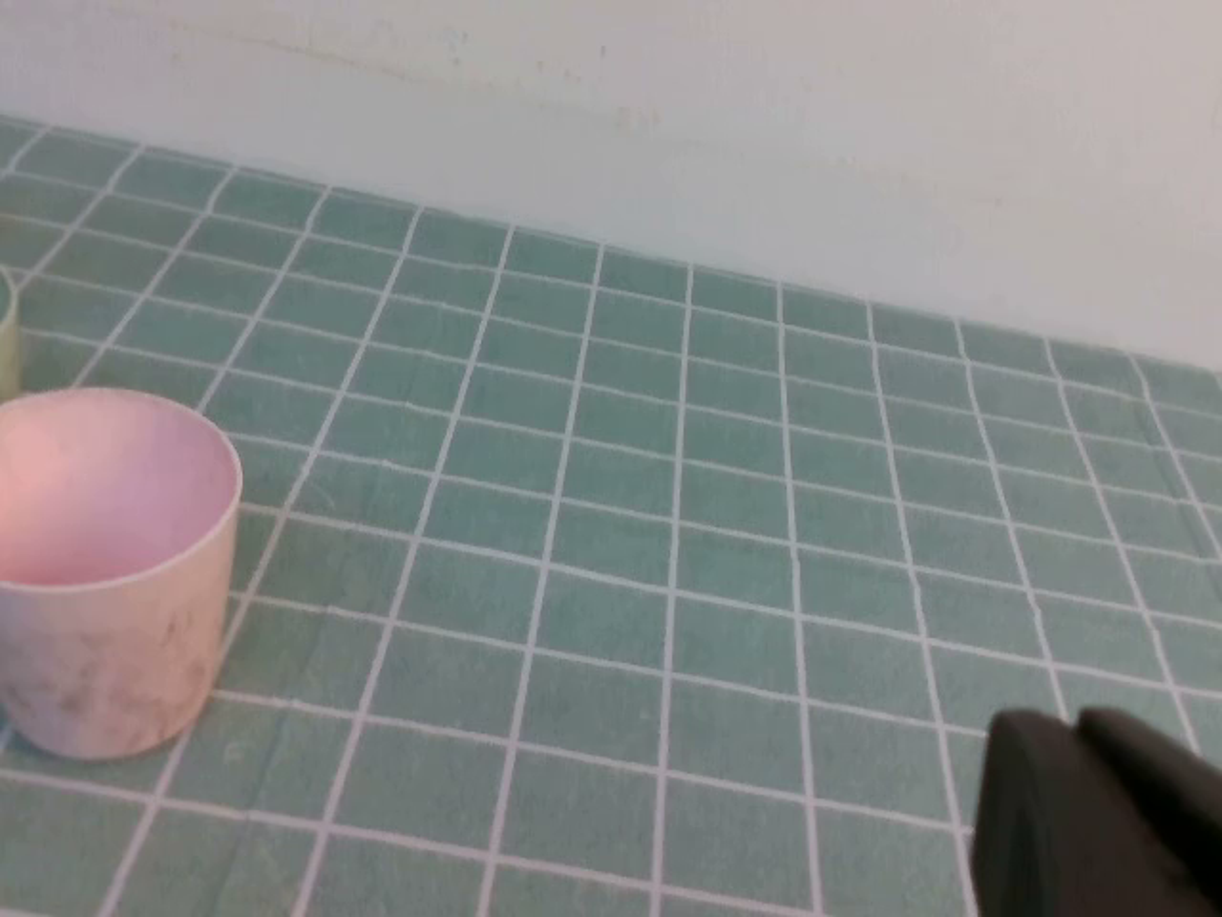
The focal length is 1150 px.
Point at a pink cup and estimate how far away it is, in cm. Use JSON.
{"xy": [121, 486], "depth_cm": 31.6}
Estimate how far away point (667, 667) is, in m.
0.368
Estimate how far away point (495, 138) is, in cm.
53.2
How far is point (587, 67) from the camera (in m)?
0.511
